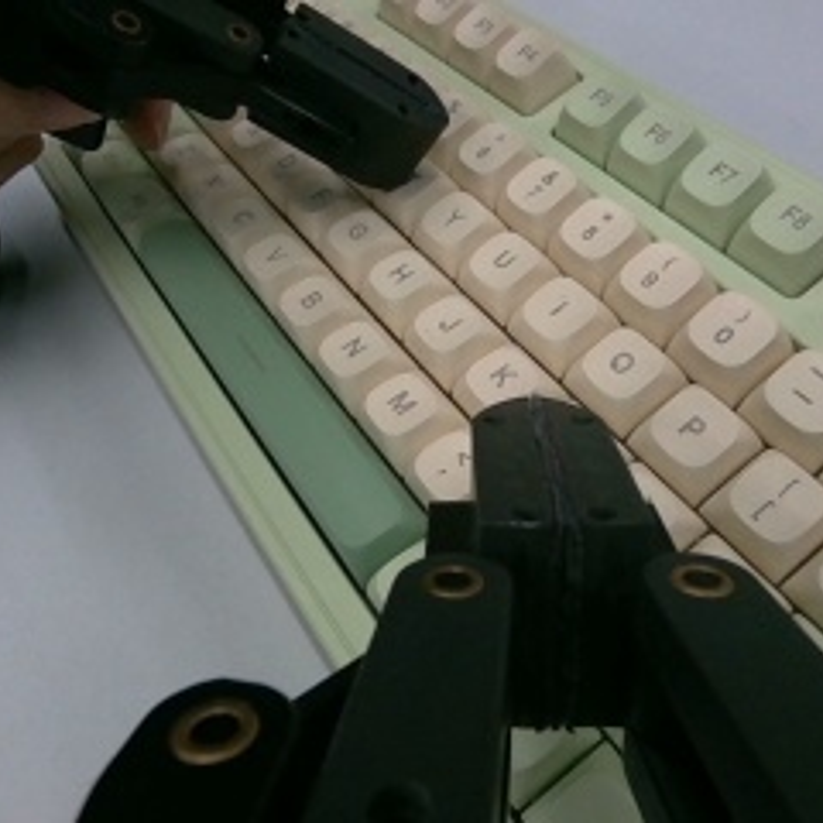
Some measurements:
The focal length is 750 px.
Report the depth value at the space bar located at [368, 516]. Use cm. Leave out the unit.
14.1

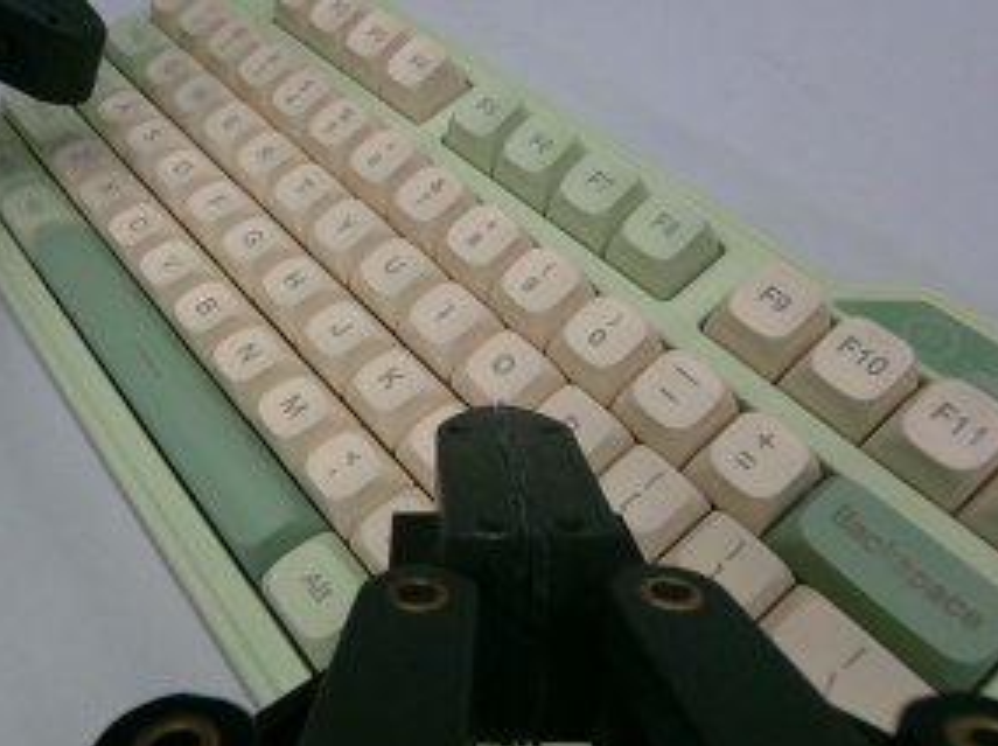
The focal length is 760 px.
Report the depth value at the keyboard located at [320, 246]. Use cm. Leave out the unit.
18.4

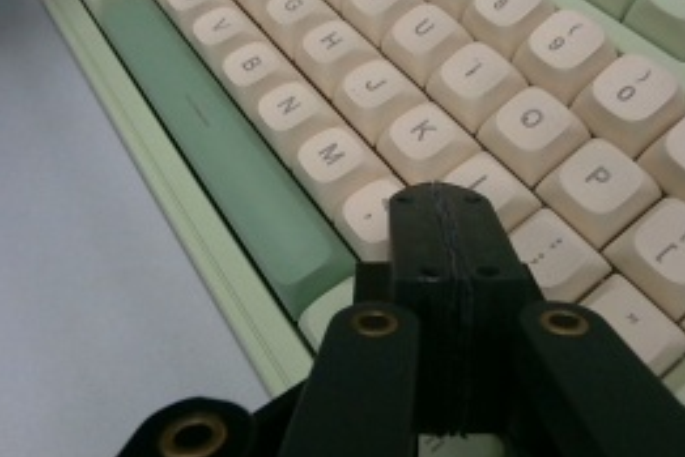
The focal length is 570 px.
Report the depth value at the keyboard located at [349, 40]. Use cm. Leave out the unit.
14.4

